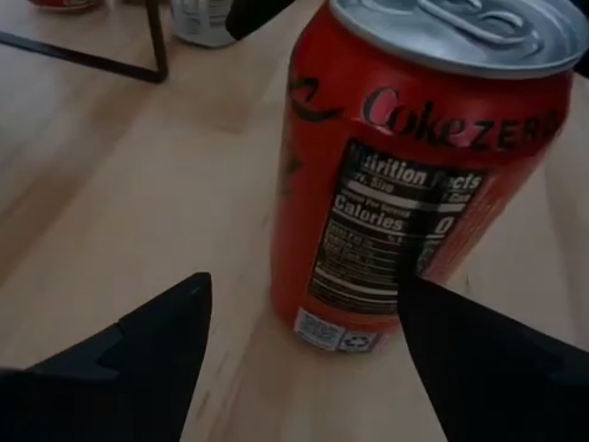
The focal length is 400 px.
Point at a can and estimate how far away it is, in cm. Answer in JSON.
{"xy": [430, 87], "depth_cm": 7.0}
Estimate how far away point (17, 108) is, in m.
0.245
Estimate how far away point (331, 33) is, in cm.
7.8
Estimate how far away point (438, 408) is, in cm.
8.7
